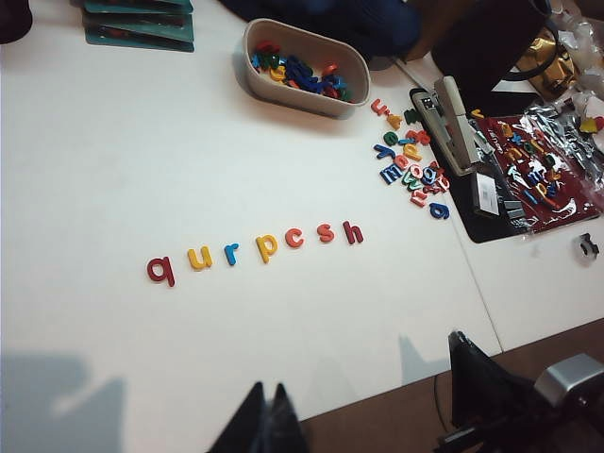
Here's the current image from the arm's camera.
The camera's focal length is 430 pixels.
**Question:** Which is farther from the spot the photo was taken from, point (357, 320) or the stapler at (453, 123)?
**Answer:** It's the stapler at (453, 123).

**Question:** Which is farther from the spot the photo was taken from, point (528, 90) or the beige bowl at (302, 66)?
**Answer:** It's point (528, 90).

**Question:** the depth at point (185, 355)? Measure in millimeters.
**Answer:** 428 mm from the camera.

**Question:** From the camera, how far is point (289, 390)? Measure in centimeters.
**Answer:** Its depth is about 45.6 cm.

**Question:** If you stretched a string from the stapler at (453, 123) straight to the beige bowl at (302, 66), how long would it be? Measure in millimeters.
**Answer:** Approximately 254 mm.

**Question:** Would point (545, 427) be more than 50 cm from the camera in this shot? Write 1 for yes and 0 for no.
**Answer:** 0

